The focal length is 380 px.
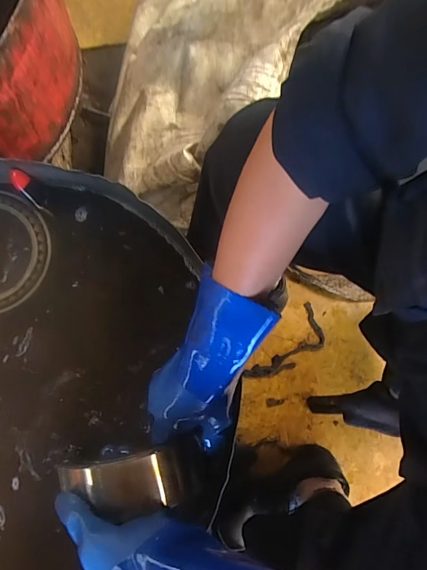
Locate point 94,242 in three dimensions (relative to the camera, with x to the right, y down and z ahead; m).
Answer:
(-0.158, -0.054, 0.494)

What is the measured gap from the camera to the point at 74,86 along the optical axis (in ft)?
2.26

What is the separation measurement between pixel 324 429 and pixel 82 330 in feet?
1.78

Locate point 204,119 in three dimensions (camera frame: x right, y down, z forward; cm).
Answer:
(-1.8, -29.0, 70.2)

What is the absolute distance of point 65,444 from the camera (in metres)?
0.42

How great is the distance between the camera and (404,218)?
0.27 meters

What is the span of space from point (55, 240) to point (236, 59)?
0.46 m

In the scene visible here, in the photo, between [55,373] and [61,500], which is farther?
[55,373]

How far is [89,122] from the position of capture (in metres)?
0.92

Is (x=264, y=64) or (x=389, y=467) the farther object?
(x=389, y=467)

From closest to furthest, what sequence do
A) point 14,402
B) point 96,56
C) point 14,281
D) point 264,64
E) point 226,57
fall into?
point 14,402, point 14,281, point 264,64, point 226,57, point 96,56

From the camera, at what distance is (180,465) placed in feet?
1.28

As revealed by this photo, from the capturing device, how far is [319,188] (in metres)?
0.29

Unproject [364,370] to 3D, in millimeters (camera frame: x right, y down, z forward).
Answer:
(312, 180, 786)

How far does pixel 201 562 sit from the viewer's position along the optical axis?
0.956 ft

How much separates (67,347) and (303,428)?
516 mm

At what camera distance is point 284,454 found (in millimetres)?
731

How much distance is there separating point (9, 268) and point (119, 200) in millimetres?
170

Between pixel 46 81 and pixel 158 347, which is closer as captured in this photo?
pixel 158 347

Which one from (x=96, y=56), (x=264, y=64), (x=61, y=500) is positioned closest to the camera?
(x=61, y=500)

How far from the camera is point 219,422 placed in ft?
1.27

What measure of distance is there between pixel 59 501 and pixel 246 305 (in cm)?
26.4

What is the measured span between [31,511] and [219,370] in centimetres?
27.7
